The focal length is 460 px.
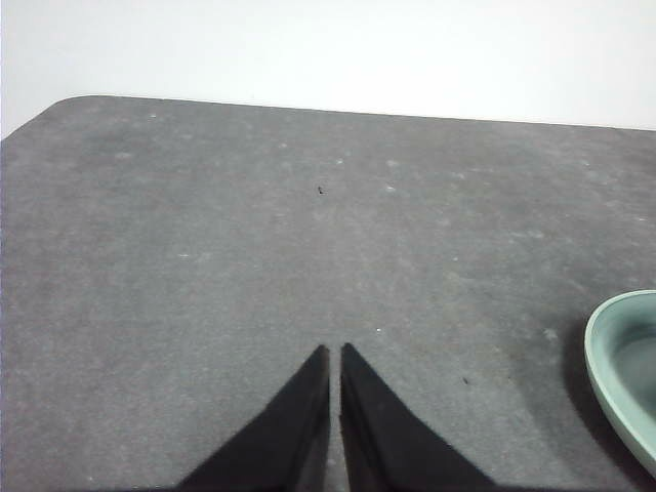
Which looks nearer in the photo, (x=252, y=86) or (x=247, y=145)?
(x=247, y=145)

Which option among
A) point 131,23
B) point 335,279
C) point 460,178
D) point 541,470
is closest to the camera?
point 541,470

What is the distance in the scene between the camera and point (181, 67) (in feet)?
2.15

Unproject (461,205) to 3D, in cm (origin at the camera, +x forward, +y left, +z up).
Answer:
(47.8, -12.9, 4.2)

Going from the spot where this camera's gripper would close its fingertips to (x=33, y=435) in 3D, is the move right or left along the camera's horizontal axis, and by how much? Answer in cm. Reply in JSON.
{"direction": "left", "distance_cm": 14.6}

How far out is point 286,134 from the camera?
23.78 inches

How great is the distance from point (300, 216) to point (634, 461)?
0.976ft

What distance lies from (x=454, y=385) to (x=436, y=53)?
0.55 m

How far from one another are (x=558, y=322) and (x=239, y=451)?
312mm

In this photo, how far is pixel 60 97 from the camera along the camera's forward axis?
0.66m

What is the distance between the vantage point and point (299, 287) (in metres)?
0.34

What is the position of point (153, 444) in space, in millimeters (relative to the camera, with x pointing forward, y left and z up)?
(226, 88, -96)

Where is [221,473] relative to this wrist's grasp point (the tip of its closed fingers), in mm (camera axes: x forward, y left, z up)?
(-53, 18, -4)

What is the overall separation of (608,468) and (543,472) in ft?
0.12

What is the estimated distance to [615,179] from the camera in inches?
22.74

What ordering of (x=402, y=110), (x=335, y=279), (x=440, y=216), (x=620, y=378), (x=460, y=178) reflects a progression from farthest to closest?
1. (x=402, y=110)
2. (x=460, y=178)
3. (x=440, y=216)
4. (x=335, y=279)
5. (x=620, y=378)

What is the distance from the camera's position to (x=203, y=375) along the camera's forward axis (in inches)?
10.36

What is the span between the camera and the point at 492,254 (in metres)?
0.40

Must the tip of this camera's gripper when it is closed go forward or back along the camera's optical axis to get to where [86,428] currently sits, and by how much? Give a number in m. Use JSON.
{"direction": "forward", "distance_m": 0.106}

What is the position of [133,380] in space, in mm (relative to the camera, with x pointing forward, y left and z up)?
(256, 111, -74)

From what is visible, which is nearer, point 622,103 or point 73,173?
point 73,173

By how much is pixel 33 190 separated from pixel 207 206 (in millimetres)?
157

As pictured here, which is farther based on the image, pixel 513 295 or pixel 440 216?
pixel 440 216

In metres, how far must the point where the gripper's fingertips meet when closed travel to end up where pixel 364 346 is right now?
0.17

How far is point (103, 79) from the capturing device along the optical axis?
2.139 ft

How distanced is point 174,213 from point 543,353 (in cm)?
31.2

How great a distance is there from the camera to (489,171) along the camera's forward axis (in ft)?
1.84
